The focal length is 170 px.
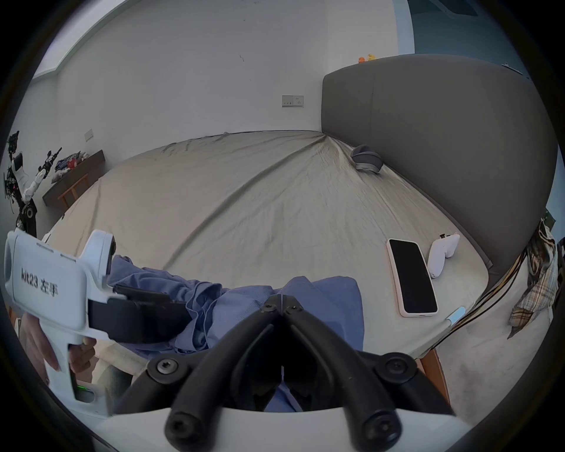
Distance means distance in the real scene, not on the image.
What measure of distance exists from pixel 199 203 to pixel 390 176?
0.644 metres

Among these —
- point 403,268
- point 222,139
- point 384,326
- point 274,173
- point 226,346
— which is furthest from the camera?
point 222,139

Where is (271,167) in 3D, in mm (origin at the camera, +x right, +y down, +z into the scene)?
(-38, -199, 546)

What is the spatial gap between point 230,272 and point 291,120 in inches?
54.55

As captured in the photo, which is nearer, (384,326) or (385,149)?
(384,326)

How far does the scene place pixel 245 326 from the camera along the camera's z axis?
69mm

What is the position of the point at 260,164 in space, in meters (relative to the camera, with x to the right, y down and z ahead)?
(-0.080, -0.222, 0.576)

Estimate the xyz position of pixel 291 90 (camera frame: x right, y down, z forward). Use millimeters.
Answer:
(72, -1096, 1059)

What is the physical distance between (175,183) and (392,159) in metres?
0.834

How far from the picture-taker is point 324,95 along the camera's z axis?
40.08 inches

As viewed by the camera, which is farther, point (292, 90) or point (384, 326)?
point (292, 90)

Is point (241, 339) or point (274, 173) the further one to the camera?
point (274, 173)

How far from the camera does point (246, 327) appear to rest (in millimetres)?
69

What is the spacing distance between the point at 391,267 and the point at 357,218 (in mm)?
130

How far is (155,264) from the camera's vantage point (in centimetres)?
24.3

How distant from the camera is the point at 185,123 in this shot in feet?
3.544

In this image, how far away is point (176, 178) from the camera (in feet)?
1.753

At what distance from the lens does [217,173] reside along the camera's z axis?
1.756 ft

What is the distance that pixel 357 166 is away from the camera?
0.544 metres

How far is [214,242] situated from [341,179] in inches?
15.67

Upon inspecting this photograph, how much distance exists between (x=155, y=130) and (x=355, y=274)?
5.714 feet

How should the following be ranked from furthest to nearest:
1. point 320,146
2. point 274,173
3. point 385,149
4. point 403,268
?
1. point 320,146
2. point 385,149
3. point 274,173
4. point 403,268

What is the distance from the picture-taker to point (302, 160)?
0.604m
